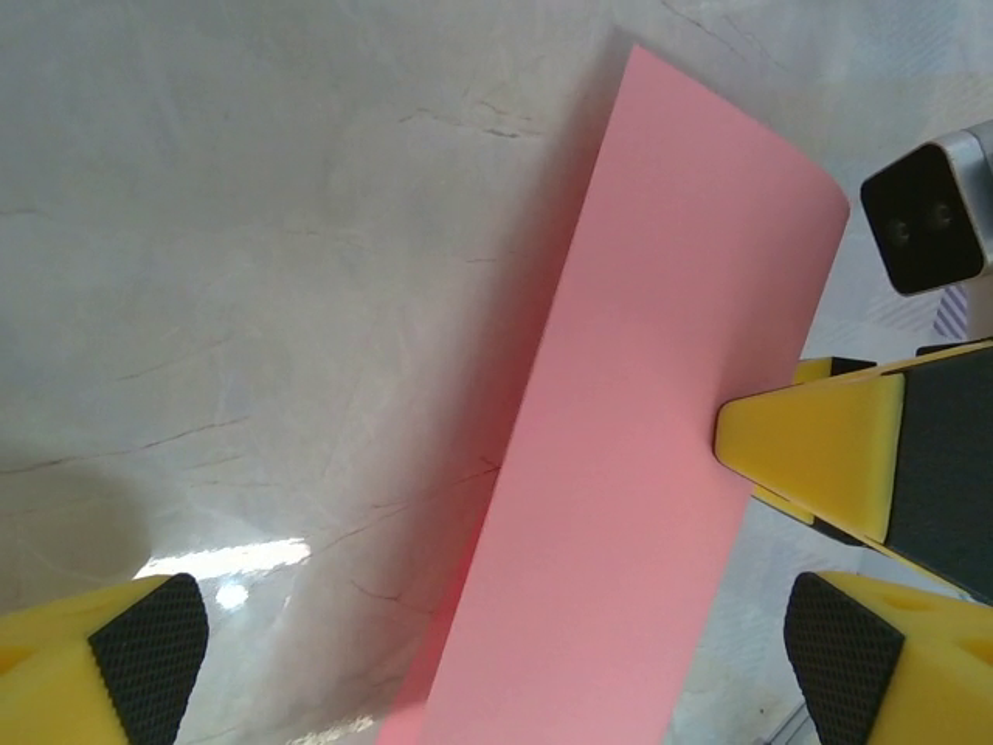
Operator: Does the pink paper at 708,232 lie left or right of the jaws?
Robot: Should be right.
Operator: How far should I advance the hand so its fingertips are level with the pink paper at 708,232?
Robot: I'd say 3.2in.
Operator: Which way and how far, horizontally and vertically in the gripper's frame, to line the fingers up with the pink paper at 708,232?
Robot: Shift 2.1in to the right and 1.5in up.
